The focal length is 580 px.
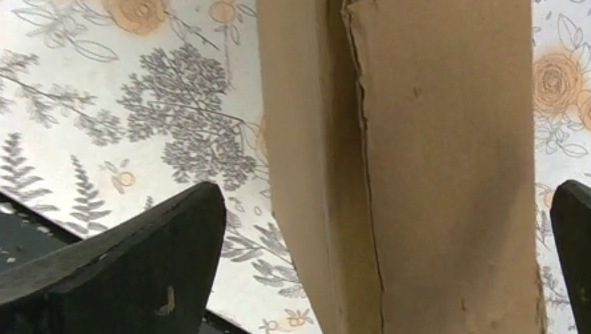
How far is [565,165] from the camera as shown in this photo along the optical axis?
1.192 ft

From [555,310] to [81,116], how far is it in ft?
1.061

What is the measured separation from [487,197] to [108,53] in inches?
8.97

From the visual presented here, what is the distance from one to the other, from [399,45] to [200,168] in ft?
0.711

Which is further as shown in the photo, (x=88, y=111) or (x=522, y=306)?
(x=88, y=111)

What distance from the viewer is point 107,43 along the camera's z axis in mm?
307

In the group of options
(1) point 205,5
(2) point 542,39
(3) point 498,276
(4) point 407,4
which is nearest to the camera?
(4) point 407,4

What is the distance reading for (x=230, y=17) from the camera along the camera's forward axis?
313mm

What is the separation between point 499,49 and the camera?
0.459 feet

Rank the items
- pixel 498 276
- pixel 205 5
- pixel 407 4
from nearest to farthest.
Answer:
1. pixel 407 4
2. pixel 498 276
3. pixel 205 5

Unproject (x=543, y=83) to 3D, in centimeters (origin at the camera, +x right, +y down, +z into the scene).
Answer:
(16.0, -5.4, 34.8)

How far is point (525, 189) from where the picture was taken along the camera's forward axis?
15.1 centimetres

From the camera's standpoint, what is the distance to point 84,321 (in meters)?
0.090

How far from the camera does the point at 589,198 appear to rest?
118 mm

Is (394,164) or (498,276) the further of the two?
(498,276)

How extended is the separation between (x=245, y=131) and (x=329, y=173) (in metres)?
0.190

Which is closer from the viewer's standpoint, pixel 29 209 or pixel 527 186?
pixel 527 186

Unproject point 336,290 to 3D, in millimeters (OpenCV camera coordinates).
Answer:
(11, 32, 152)

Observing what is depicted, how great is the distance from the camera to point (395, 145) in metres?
0.128

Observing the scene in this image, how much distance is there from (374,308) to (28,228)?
0.764ft

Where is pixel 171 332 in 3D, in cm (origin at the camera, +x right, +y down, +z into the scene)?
(-2.4, 3.2, 12.1)

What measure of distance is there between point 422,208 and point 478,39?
0.044 meters

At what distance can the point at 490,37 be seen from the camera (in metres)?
0.138
